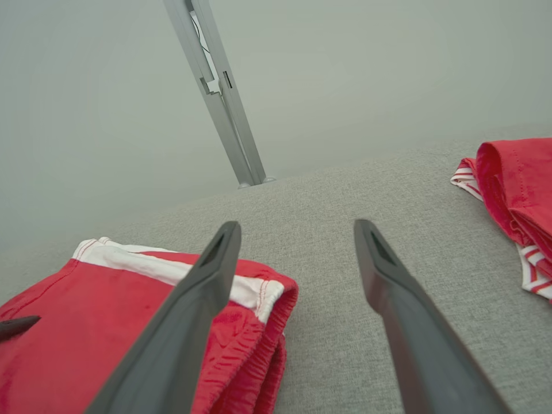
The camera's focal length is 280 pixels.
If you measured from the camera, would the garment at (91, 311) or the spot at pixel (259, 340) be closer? spot at pixel (259, 340)
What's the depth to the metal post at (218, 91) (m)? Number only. 0.628
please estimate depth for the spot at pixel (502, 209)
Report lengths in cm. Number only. 21.7
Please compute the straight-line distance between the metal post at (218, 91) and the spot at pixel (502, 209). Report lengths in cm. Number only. 57.4
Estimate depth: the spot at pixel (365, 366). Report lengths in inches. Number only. 6.5
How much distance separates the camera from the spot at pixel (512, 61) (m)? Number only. 0.553
